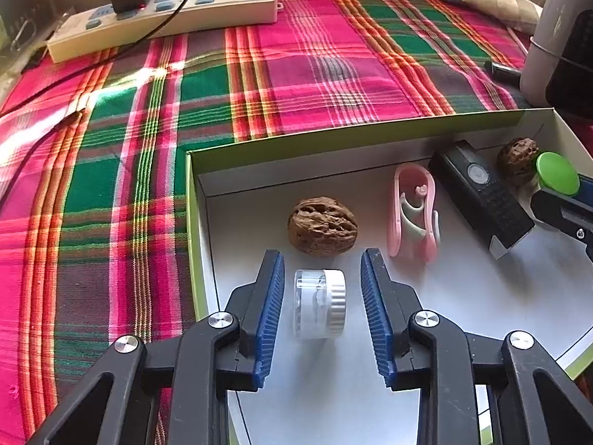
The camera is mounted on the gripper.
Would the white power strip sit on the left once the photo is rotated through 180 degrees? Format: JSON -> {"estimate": "no"}
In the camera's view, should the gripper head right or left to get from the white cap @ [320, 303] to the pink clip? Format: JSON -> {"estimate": "right"}
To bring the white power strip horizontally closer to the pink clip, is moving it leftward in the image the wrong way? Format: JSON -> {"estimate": "yes"}
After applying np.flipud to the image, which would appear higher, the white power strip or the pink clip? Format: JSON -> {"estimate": "the pink clip"}
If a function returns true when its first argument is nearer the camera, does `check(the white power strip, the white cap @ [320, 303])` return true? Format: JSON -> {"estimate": "no"}
